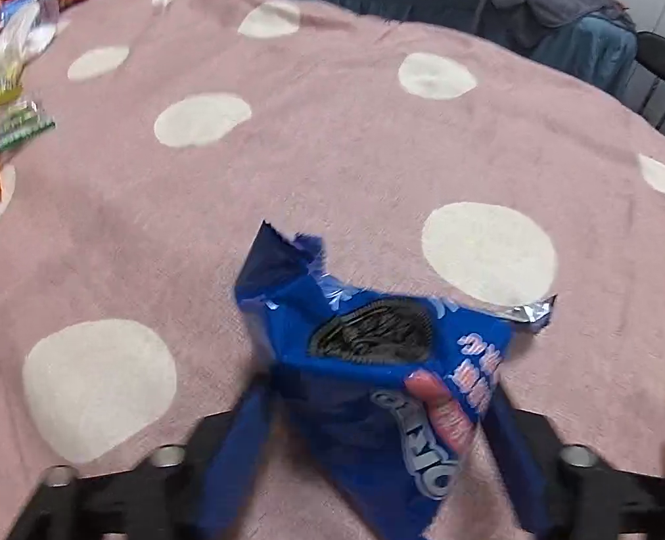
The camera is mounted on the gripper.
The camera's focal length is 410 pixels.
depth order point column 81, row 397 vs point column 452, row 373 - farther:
point column 81, row 397
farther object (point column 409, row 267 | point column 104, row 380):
point column 409, row 267
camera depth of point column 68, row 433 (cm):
11.6
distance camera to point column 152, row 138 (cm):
24.2
